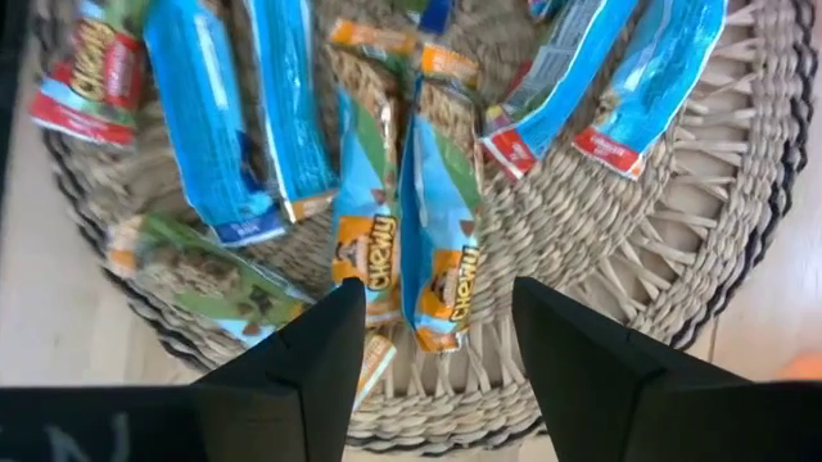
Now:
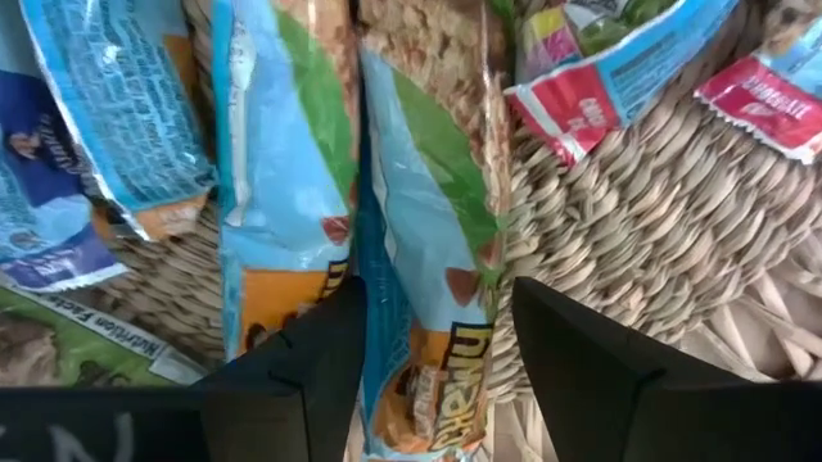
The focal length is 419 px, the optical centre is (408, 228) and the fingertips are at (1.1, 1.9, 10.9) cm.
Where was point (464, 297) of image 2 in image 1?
[468, 233]
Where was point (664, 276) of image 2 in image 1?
[571, 242]
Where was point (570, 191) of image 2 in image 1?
[516, 195]
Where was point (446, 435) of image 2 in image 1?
[458, 310]
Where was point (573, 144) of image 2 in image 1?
[514, 168]
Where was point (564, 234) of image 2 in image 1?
[515, 218]
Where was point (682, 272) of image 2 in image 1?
[580, 239]
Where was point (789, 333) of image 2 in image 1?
[642, 273]
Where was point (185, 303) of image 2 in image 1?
[301, 261]
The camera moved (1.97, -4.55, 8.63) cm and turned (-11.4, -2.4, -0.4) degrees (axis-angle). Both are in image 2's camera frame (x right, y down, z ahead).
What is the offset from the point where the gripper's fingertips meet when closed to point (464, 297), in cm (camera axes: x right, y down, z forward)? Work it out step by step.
In image 1: (468, 233)
Lens distortion: small
With the camera's turn undone = (468, 233) rotated by (11.4, 2.4, 0.4) degrees = (488, 149)
Disparity in y = 149 − 297 = -148 px
Pixels from centre = 149 − 228 = -79 px
Depth = (focal length × move down − pixels from centre × move ahead) / disparity = (419 × (-4.55) − (-79) × 8.63) / (-148) = (-1906.45 − (-681.77)) / (-148) = -1224.68 / (-148) = 8.3 cm
Right of the camera = (x − centre x) × depth / focal length = (464 − 408) × 8.3 / 419 = 1.1 cm
Down from the camera = (y − centre y) × depth / focal length = (297 − 228) × 8.3 / 419 = 1.4 cm
From the fingertips = (right, down, depth) − fingertips = (1.1, 1.4, 8.3) − (1.1, 1.9, 10.9) = (0.0, -0.5, -2.6) cm
If I closed now, would that point be between the fingertips? maybe
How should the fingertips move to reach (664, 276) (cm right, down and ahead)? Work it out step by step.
In image 1: (571, 242)
Lens distortion: small
With the camera's turn undone = (571, 242) rotated by (11.4, 2.4, 0.4) degrees = (594, 159)
Disparity in y = 159 − 276 = -117 px
Pixels from centre = 159 − 228 = -69 px
Depth = (focal length × move down − pixels from centre × move ahead) / disparity = (419 × (-4.55) − (-69) × 8.63) / (-117) = (-1906.45 − (-595.47)) / (-117) = -1310.98 / (-117) = 11.2 cm
Right of the camera = (x − centre x) × depth / focal length = (664 − 408) × 11.2 / 419 = 6.8 cm
Down from the camera = (y − centre y) × depth / focal length = (276 − 228) × 11.2 / 419 = 1.3 cm
From the fingertips = (right, down, depth) − fingertips = (6.8, 1.3, 11.2) − (1.1, 1.9, 10.9) = (5.7, -0.6, 0.3) cm
If I closed now, would that point be between the fingertips? no
